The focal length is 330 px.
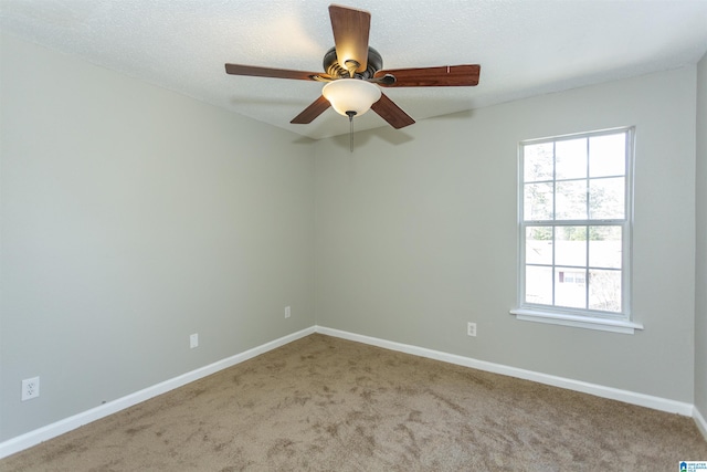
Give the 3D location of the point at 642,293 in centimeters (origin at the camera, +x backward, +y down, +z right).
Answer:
(-240, 42, 211)

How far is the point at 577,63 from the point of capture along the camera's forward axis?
2248 mm

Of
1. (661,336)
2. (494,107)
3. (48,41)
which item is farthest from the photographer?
(494,107)

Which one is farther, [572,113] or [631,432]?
[572,113]

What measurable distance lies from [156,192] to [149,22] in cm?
122

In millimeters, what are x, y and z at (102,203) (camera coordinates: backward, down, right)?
(-2293, -224, -1755)

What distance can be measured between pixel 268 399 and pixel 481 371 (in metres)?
1.86

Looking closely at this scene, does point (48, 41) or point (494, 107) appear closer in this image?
point (48, 41)

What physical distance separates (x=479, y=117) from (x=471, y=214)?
0.90 meters

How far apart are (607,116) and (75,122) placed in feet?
12.4

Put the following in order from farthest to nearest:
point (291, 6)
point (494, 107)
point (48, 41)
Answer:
point (494, 107) > point (48, 41) > point (291, 6)

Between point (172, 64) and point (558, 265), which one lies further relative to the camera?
point (558, 265)

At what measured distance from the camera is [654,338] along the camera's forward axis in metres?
2.37

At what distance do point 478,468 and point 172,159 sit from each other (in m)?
3.01

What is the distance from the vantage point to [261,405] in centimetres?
243

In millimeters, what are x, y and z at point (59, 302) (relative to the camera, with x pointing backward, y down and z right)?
(-2100, 424, -1882)

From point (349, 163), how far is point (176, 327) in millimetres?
2422

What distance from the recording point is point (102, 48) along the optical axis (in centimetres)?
206

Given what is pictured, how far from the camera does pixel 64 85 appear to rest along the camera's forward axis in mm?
2115

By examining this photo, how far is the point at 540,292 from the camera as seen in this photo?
2842 millimetres

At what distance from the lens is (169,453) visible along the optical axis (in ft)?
6.29

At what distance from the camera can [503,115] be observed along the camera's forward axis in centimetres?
292

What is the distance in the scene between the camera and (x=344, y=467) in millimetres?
1801
